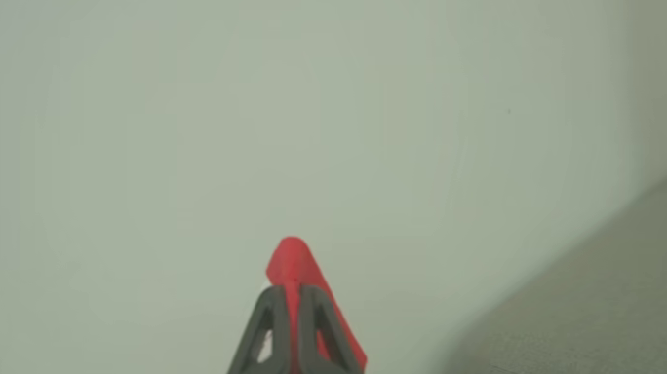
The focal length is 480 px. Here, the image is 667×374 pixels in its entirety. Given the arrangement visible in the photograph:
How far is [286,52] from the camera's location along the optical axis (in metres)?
0.515

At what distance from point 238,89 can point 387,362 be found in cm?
41.5

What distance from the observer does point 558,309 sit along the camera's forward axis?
633 millimetres

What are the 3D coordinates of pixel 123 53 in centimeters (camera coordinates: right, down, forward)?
(-18.5, -11.8, 41.7)

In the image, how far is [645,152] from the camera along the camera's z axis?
1035 millimetres

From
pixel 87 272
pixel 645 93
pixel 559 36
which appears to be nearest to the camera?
pixel 87 272

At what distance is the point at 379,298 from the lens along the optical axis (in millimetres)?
629

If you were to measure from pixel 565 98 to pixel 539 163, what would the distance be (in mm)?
122

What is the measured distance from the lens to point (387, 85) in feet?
1.983

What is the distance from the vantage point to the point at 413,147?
2.106 ft

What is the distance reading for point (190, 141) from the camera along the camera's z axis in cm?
46.0

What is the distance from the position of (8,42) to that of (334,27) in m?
0.323

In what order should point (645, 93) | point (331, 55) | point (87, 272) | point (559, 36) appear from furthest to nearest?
point (645, 93), point (559, 36), point (331, 55), point (87, 272)

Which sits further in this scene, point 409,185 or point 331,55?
point 409,185

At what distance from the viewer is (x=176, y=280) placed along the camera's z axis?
46.3cm

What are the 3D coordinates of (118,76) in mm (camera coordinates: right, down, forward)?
(-190, -98, 416)

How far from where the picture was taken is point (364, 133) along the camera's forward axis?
23.31 inches

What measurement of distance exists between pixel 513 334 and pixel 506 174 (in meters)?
0.257

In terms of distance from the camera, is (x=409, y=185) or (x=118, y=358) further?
(x=409, y=185)

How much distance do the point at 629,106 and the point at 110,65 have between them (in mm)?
956

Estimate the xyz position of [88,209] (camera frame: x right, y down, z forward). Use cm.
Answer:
(-21.8, 2.0, 40.8)

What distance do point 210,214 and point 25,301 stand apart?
183mm
